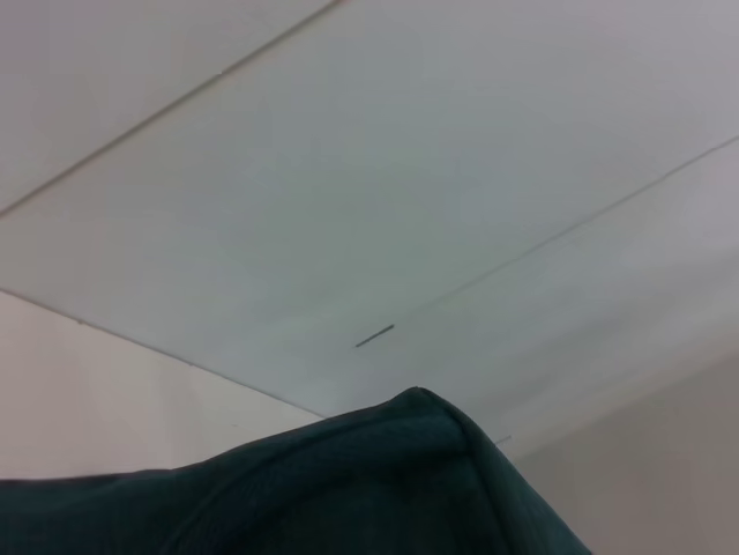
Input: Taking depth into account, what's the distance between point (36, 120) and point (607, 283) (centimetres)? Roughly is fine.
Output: 66 cm
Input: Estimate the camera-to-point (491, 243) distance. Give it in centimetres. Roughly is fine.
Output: 60 cm
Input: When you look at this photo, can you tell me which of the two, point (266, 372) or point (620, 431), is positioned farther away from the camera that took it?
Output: point (620, 431)
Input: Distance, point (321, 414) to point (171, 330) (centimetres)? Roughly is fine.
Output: 33 cm
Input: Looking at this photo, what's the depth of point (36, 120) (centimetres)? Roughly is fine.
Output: 32 cm
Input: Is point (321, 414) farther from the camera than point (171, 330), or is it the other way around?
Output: point (321, 414)
